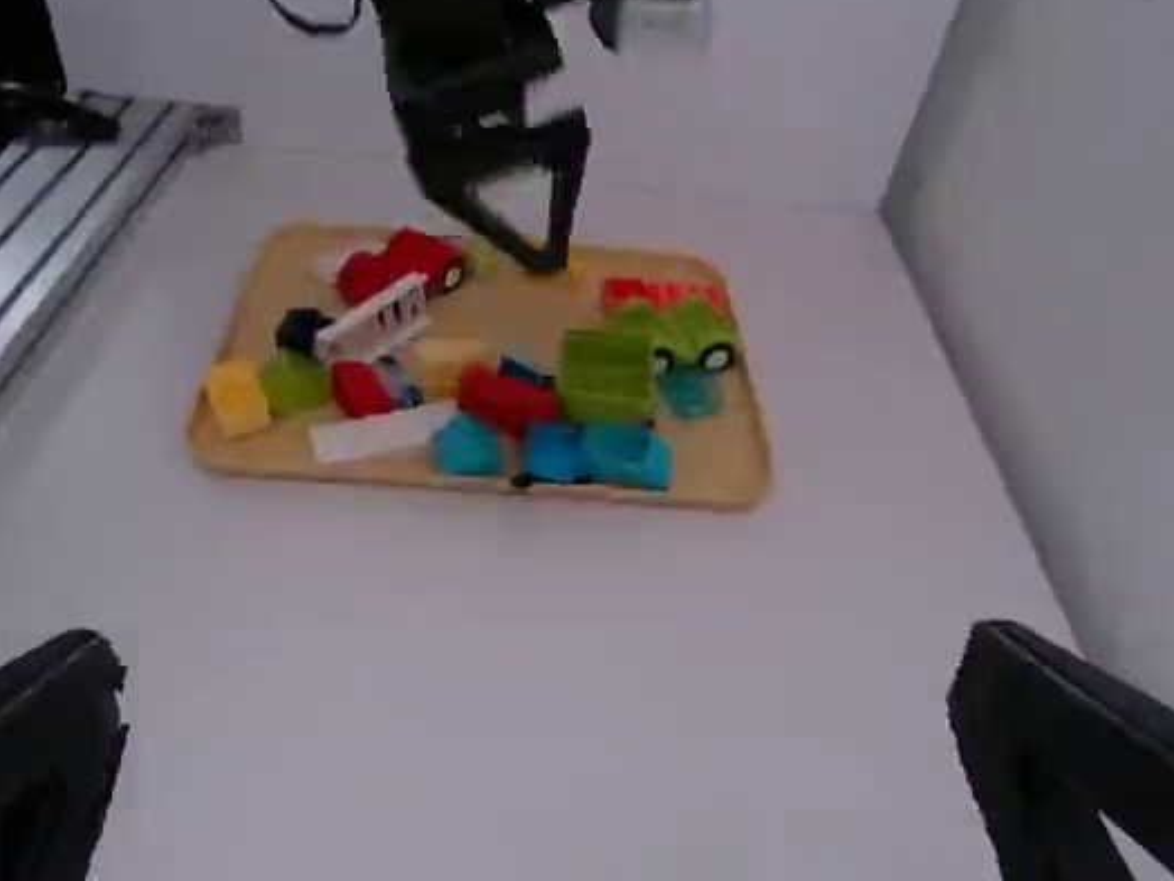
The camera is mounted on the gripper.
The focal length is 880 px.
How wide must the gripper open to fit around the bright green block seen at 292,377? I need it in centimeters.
4.3 centimeters.
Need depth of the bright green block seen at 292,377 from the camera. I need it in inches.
22.5 inches.
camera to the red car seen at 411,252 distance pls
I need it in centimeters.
68.2 centimeters.
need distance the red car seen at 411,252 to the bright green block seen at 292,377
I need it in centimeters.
15.7 centimeters.
